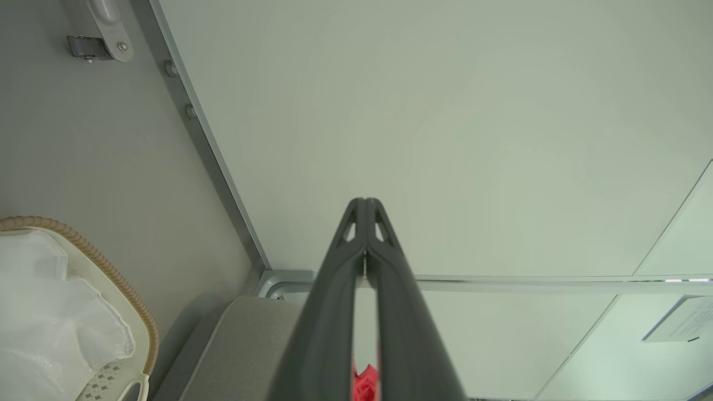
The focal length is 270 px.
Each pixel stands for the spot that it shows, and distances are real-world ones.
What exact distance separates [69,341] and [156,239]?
0.239 m

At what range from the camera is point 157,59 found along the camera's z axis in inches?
22.26

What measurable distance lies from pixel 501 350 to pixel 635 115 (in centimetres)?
92.0

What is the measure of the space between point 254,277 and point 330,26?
2.621ft

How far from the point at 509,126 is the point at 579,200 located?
262 millimetres

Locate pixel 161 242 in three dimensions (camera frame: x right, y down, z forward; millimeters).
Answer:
(-420, 110, 569)

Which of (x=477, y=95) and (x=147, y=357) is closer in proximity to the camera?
(x=147, y=357)

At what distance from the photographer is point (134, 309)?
364 mm

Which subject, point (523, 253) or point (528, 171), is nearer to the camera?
point (528, 171)

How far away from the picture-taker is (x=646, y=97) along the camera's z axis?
46.0 cm

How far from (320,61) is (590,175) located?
1.995ft

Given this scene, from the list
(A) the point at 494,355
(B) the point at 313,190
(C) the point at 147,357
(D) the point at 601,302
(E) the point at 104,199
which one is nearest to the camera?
(C) the point at 147,357

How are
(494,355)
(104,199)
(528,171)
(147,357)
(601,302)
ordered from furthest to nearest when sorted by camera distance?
(494,355)
(601,302)
(528,171)
(104,199)
(147,357)

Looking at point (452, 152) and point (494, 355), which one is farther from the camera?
point (494, 355)

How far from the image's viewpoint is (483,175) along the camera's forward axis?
0.611m

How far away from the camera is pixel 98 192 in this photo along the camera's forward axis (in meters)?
0.442

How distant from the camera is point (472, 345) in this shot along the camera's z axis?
3.343 ft

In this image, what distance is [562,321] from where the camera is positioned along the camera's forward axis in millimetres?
865

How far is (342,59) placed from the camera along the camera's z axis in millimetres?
511

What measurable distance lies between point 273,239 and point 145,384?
1.545ft

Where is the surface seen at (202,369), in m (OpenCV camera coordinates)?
(-0.317, 0.365, 0.534)

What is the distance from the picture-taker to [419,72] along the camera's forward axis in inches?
19.94

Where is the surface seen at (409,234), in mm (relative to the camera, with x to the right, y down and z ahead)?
(143, 120, 751)
